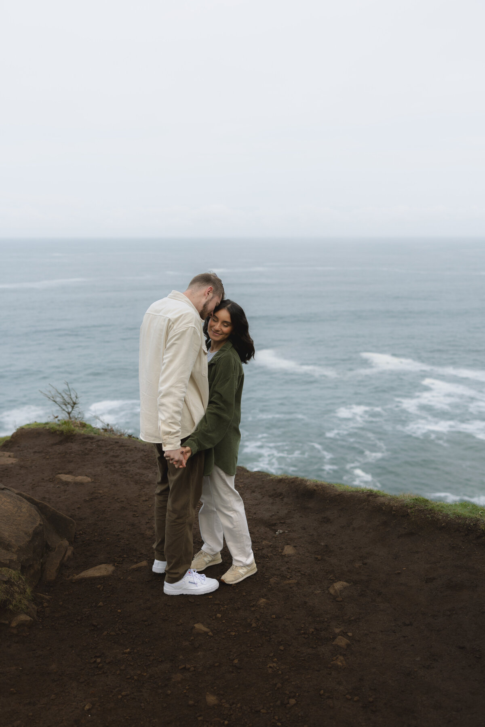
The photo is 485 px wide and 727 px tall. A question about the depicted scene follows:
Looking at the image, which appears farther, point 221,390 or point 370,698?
point 221,390

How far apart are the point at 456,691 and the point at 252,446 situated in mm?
26393

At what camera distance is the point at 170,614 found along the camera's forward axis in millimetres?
4266

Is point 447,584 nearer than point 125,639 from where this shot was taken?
No

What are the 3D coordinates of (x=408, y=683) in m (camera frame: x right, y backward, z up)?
(1.15, -3.45, -2.23)

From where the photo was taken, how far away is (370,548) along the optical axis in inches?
217

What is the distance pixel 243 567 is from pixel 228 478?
0.94 meters

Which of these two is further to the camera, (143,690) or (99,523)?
(99,523)

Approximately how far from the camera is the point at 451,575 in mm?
4789

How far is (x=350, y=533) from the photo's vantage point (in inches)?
232

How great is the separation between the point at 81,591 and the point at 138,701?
58.8 inches

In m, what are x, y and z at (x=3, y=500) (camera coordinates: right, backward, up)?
(-2.34, -4.84, -1.34)

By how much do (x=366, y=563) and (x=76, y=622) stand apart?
2890 mm

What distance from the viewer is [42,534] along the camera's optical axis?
15.8 ft

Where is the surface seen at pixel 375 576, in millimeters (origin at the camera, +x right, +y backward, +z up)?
(1330, -4953, -2132)

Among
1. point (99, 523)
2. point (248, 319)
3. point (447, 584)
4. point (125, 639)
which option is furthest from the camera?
point (248, 319)

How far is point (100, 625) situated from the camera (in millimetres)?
4094

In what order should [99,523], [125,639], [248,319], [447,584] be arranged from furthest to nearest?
1. [248,319]
2. [99,523]
3. [447,584]
4. [125,639]

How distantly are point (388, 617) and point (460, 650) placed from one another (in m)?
0.64

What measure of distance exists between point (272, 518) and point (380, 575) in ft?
5.76

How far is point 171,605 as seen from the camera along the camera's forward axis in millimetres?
4395

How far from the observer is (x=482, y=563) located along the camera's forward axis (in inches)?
193

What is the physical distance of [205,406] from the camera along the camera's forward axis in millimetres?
4410
